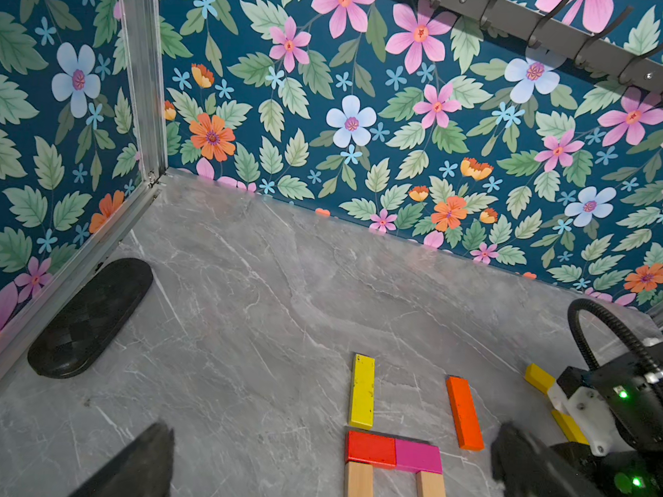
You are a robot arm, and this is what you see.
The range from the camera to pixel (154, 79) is 572 mm.
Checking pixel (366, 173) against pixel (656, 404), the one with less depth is pixel (656, 404).
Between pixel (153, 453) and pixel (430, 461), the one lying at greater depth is pixel (430, 461).
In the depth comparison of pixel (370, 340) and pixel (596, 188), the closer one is pixel (370, 340).
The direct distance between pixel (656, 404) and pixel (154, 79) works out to 740 mm.
